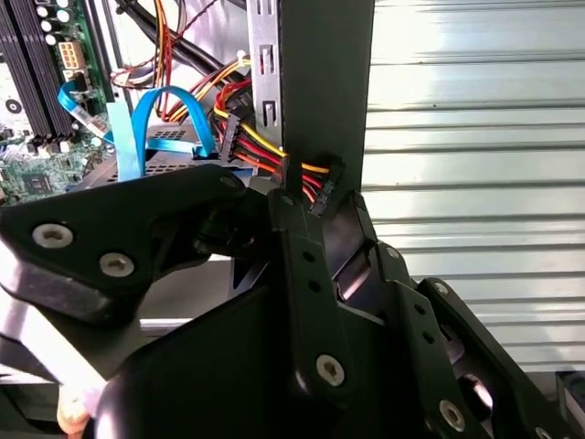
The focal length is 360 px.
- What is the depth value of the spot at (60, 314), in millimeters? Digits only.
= 64
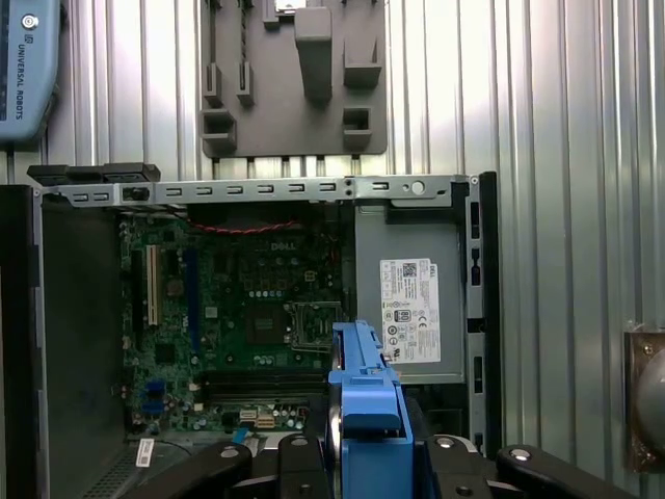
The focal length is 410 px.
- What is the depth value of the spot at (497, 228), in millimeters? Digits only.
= 294
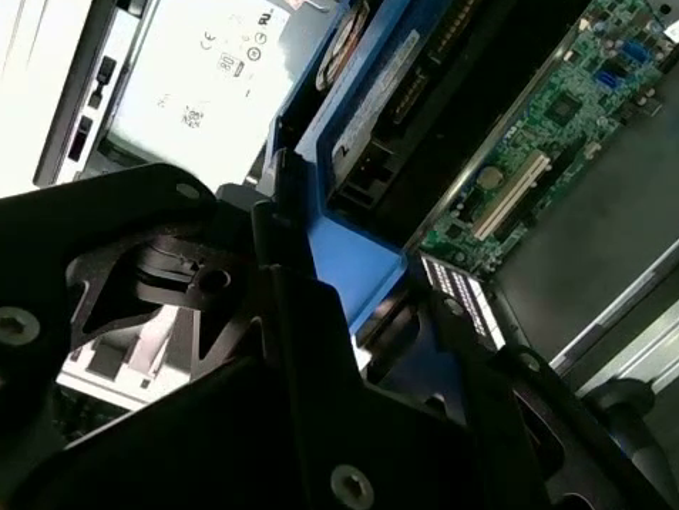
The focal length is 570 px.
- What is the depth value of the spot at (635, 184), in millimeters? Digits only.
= 412
